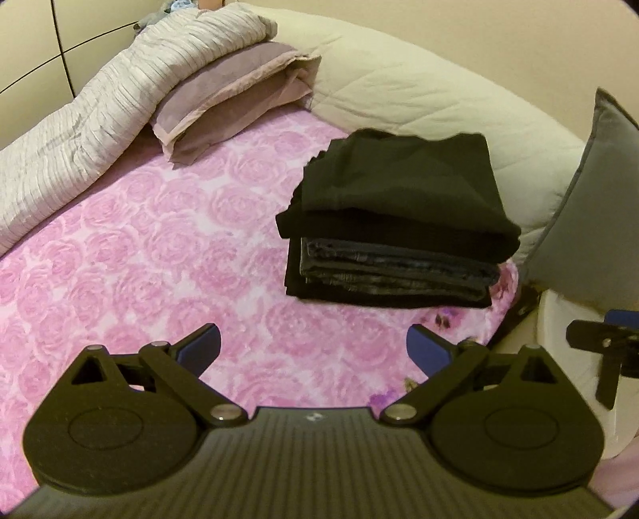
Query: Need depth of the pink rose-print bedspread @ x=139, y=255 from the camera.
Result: 19.8 inches
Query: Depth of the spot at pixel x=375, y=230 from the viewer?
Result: 14.6 inches
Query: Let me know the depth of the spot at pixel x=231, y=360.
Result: 15.8 inches
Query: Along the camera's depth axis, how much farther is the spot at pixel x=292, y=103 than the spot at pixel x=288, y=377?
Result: 17.6 inches
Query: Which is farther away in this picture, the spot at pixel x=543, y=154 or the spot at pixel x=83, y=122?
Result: The spot at pixel x=83, y=122
